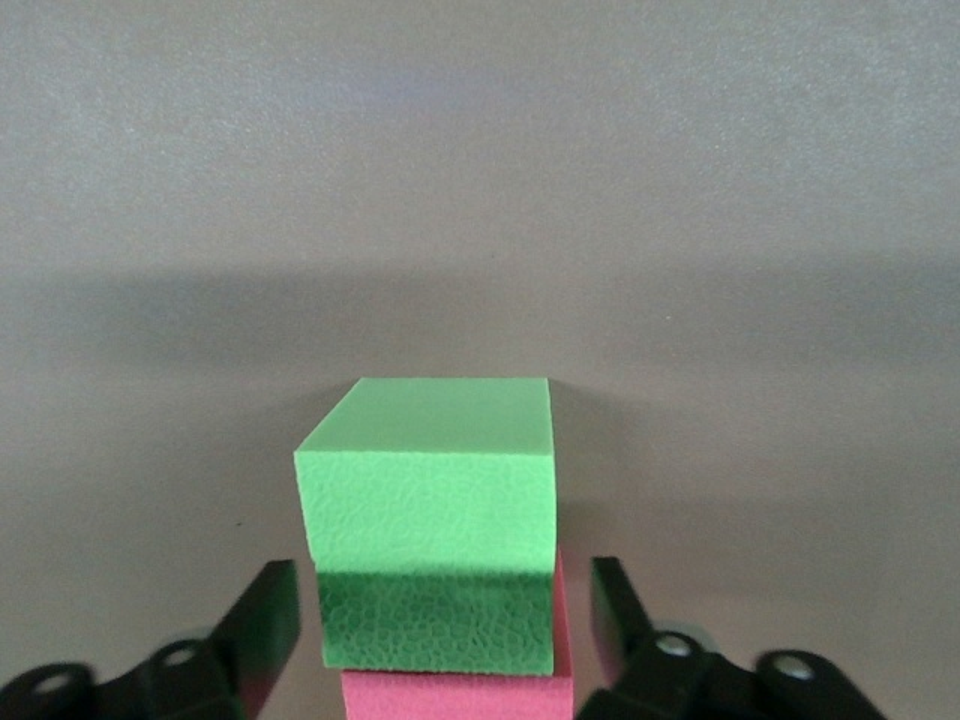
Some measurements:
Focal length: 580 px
**how much to nudge the hand left or right for the red block located at (458, 695)
(Unit: millimetres)**
4 to the right

**Find how much the red block located at (458, 695) is above or below the end effector axis, per the wrist camera. (Unit: millimetres)**
18 down

